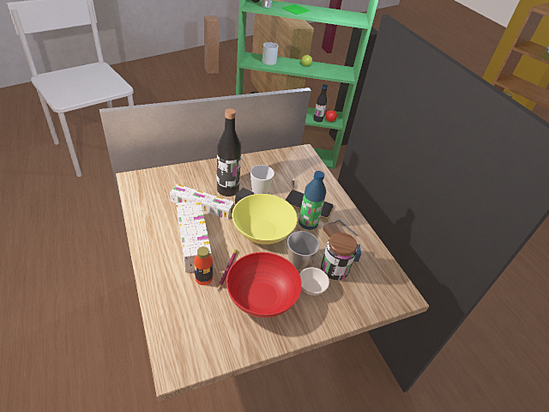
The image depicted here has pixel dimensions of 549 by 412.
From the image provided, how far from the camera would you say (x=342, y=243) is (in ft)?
3.602

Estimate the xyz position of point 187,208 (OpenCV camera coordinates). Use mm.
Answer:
(-257, 6, 1205)

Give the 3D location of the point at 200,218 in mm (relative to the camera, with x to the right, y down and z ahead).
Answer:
(-215, 36, 1180)

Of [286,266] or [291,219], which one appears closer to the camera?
[286,266]

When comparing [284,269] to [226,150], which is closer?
[284,269]

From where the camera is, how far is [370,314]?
3.562 ft

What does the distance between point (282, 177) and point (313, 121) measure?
116.1 centimetres

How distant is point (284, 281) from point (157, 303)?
13.26 inches

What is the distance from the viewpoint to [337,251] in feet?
3.537

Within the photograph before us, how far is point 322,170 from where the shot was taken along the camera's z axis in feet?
4.969

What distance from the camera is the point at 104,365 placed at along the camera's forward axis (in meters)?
1.641

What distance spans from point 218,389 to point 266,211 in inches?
31.51

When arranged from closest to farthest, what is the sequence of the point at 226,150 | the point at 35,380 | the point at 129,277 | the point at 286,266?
1. the point at 286,266
2. the point at 226,150
3. the point at 35,380
4. the point at 129,277

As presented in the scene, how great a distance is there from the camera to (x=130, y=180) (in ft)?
4.491

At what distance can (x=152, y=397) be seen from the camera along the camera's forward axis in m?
1.571

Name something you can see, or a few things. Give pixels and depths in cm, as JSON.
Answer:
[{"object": "box", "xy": [191, 231], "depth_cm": 114.1}, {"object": "bowl", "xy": [314, 281], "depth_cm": 114.1}, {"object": "jar", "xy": [339, 256], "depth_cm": 108.5}, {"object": "bottle", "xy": [228, 157], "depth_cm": 124.9}]

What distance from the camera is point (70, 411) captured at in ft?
4.946

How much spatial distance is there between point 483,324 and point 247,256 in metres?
1.442
